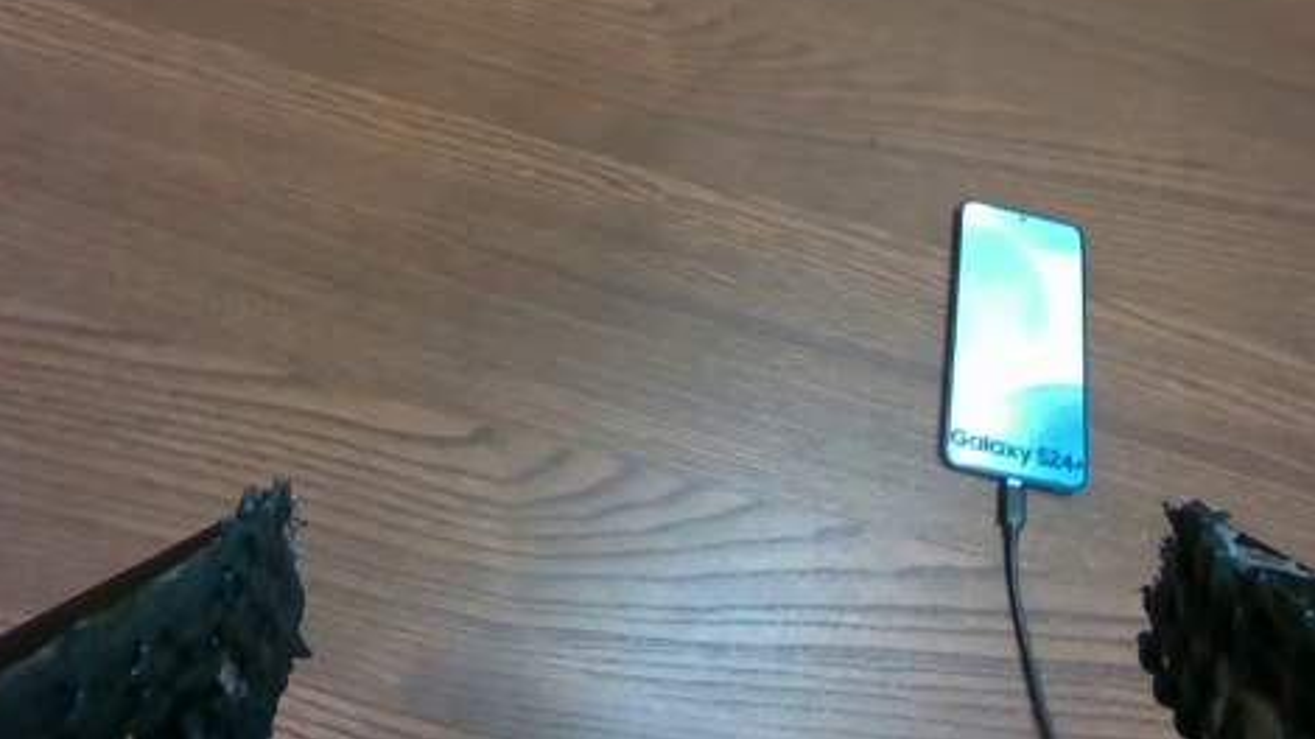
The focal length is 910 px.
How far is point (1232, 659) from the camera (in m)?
0.085
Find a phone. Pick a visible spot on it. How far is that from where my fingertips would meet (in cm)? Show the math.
Where the fingertips would meet: pixel (729, 561), depth ≈ 9.5 cm
Phone: pixel (1019, 382), depth ≈ 47.6 cm
Forward = object depth - fingertip depth = 47.6 - 9.5 = 38.1 cm
Right of the fingertips ≈ 14.8 cm
Down from the fingertips ≈ 4.1 cm
Distance = √(forward² + right² + down²) = √(38.1² + 14.8² + 4.1²) = 41.1 cm
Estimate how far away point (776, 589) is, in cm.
41.1
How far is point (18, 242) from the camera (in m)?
0.425
